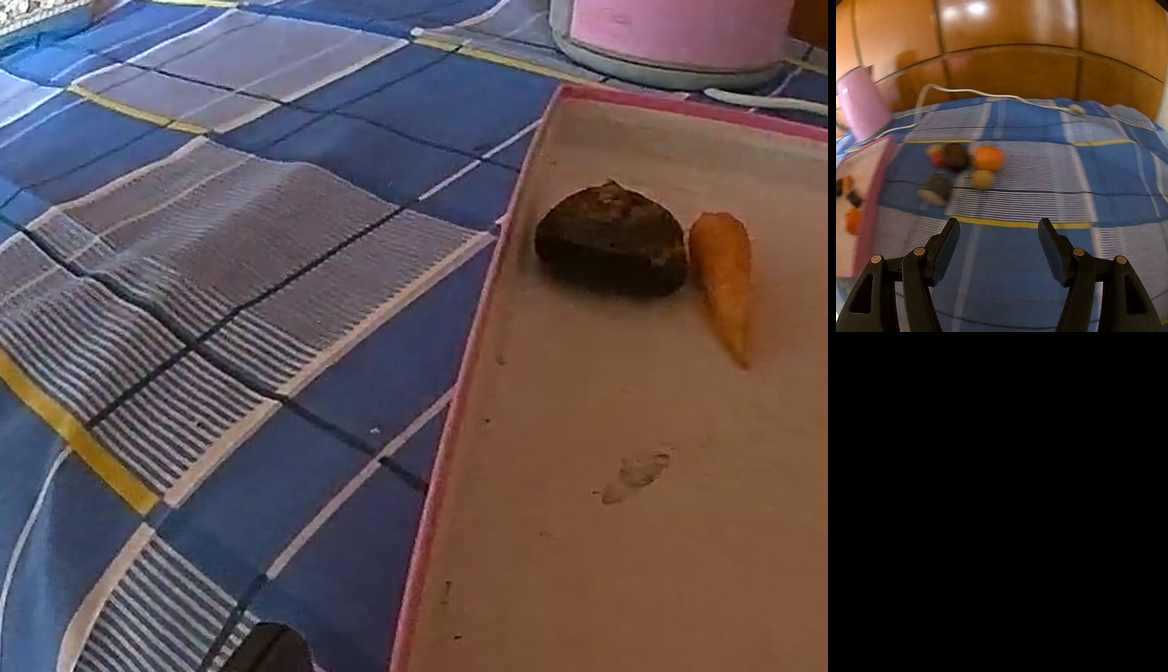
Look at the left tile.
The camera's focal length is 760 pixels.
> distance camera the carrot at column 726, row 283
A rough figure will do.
about 225 mm
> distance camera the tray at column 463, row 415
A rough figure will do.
about 174 mm
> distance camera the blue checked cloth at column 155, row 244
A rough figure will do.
about 280 mm
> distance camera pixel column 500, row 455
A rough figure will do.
about 191 mm
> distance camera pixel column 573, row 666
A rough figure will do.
about 145 mm
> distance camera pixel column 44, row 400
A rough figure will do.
about 218 mm
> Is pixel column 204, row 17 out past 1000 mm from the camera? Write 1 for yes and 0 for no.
0
